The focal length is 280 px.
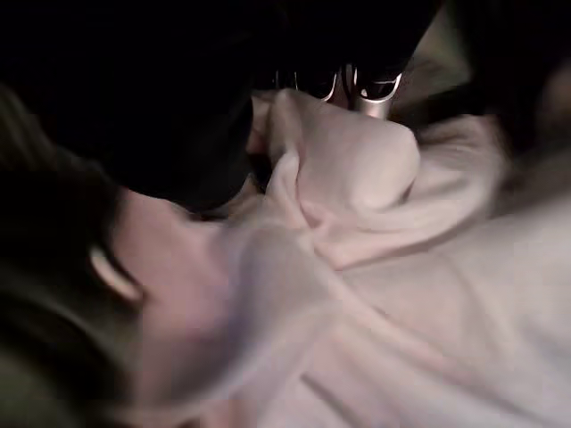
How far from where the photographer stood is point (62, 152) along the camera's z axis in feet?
0.333

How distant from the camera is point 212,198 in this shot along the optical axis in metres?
0.083

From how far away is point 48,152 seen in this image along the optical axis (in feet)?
0.336
